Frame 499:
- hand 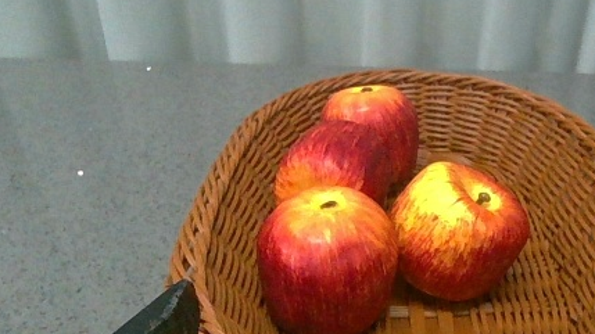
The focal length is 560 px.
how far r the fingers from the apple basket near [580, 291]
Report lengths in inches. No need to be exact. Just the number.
9

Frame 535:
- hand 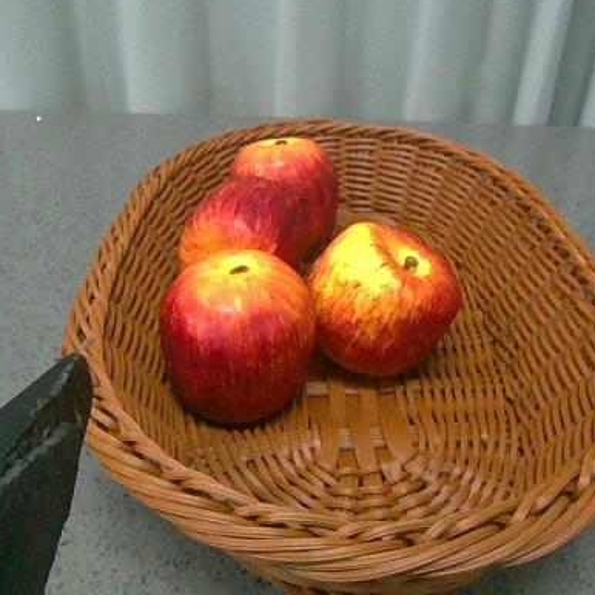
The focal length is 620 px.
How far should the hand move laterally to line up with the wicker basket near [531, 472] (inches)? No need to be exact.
right 3

